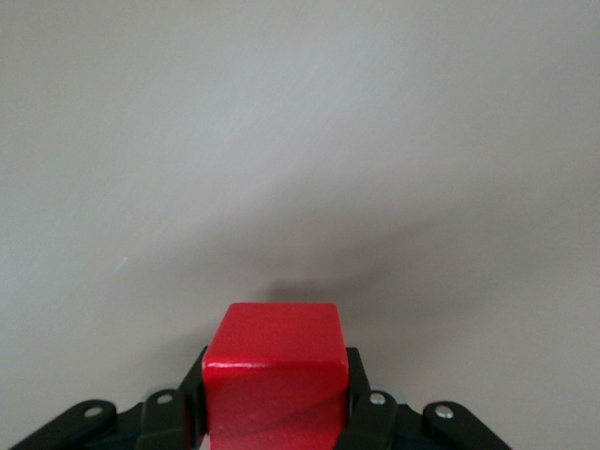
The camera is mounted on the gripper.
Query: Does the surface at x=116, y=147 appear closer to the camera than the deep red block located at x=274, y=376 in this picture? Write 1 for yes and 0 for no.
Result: 0
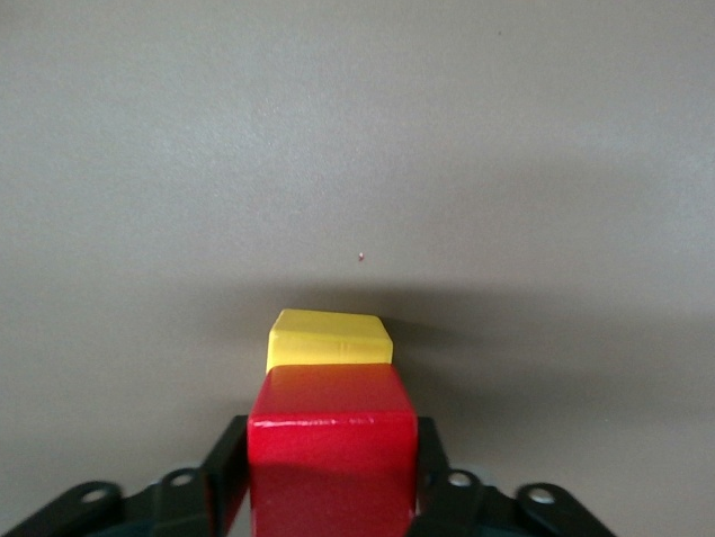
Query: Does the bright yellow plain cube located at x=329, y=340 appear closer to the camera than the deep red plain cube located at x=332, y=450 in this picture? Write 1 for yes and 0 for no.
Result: 0
